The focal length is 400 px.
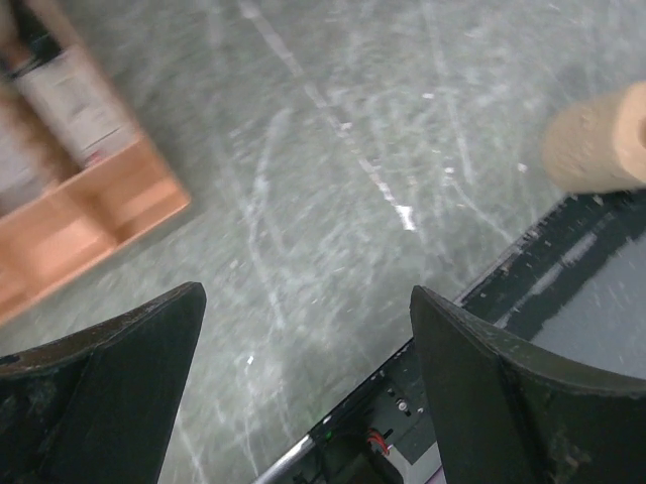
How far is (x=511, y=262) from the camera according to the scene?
0.52 m

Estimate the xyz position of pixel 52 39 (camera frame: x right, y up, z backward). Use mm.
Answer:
(-240, 183, -349)

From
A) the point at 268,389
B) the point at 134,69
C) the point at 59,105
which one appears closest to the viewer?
the point at 59,105

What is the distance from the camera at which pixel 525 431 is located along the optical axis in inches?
2.63

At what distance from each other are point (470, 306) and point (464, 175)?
0.17 m

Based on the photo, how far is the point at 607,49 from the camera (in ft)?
1.75

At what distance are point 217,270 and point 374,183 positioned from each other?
21.0cm

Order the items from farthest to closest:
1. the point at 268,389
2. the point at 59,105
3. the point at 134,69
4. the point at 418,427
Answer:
the point at 418,427
the point at 268,389
the point at 134,69
the point at 59,105

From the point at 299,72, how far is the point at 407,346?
352 millimetres

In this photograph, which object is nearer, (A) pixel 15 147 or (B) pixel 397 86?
(A) pixel 15 147

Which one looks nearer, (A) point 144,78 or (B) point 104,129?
(B) point 104,129

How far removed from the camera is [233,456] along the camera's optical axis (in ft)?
1.49

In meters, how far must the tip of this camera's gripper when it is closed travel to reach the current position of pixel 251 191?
0.32

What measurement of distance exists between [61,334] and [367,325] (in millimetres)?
336

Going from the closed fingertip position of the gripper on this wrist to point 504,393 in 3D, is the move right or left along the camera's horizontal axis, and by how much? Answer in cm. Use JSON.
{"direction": "right", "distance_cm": 3.3}

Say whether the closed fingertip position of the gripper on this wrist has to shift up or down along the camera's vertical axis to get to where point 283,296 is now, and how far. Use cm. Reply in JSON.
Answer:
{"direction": "down", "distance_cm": 4.2}

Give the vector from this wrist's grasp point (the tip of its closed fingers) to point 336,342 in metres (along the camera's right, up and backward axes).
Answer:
(0.016, -0.098, -0.324)

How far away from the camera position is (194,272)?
43.4 centimetres

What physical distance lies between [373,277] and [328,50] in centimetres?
27.1

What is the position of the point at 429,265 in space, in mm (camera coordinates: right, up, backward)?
(134, -26, -494)

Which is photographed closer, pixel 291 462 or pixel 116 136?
pixel 116 136

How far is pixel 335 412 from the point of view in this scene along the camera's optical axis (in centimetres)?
47.6

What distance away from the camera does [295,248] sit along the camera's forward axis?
18.00 inches

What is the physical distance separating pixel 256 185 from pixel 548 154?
0.38m

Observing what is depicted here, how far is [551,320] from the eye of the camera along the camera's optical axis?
1.753 ft

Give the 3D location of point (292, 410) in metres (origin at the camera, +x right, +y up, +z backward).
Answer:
(-0.035, -0.197, -0.466)

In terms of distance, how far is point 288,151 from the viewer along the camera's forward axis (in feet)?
1.48
